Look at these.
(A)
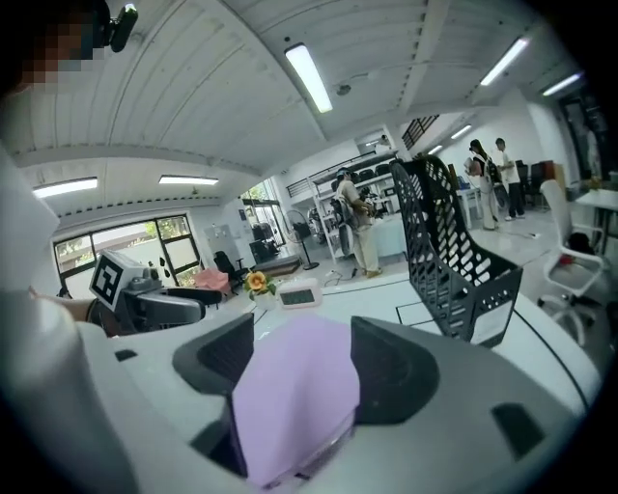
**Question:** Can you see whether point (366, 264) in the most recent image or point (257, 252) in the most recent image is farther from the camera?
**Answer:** Looks like point (257, 252) in the most recent image.

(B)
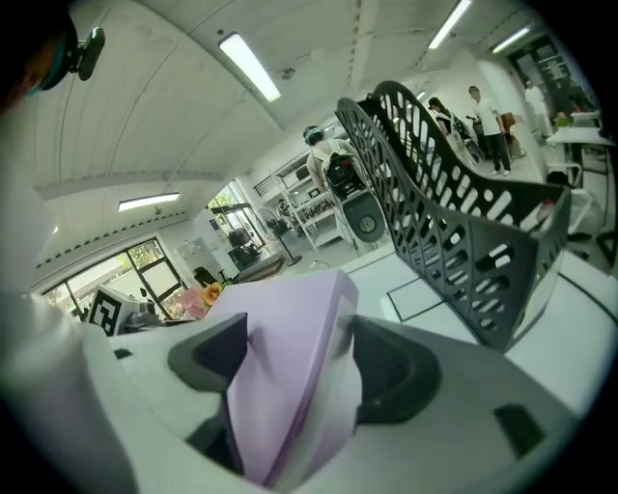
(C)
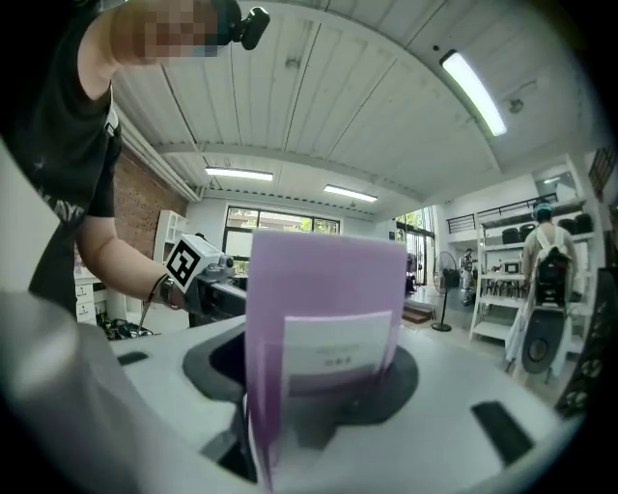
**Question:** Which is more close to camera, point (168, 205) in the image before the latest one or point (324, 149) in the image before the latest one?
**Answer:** Point (324, 149) in the image before the latest one, by the look of it.

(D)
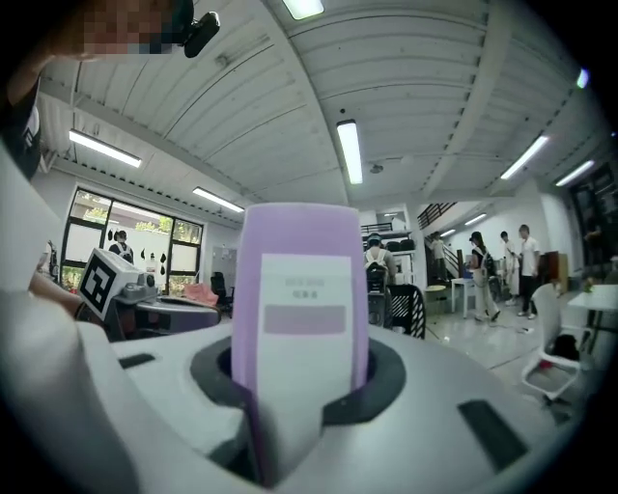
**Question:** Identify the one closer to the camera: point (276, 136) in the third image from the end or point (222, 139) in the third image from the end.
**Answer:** Point (222, 139) in the third image from the end, by the look of it.

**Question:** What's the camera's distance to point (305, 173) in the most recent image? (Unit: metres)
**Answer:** Close to 2.47 m.

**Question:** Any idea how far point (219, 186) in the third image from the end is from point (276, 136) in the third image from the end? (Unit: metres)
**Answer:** Straight line: 1.95 m.

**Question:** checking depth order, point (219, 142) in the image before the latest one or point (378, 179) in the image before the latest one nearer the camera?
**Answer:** Point (219, 142) in the image before the latest one is closer.

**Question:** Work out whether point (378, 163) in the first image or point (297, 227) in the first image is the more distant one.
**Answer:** The farther one is point (297, 227) in the first image.

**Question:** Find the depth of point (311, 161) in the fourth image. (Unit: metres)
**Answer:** Roughly 2.16 m.

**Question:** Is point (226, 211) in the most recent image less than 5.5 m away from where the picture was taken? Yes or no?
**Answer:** Yes.

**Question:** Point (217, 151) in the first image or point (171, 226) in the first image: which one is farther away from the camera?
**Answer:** The more distant is point (171, 226) in the first image.

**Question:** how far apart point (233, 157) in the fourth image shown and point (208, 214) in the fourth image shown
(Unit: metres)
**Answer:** They're about 2.53 m apart.

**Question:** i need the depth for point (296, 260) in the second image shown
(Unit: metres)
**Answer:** Looks like 3.37 m.

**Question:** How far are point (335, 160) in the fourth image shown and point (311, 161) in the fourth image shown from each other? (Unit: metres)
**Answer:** Somewhere around 0.44 m.

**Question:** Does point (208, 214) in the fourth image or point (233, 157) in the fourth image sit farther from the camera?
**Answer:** It's point (208, 214) in the fourth image.

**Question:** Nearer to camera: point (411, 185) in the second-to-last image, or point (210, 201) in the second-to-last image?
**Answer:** Closer: point (411, 185) in the second-to-last image

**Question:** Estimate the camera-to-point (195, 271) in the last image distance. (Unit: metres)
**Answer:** It's about 3.69 m away.

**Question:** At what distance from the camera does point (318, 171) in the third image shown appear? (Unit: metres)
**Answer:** Somewhere near 2.54 m.

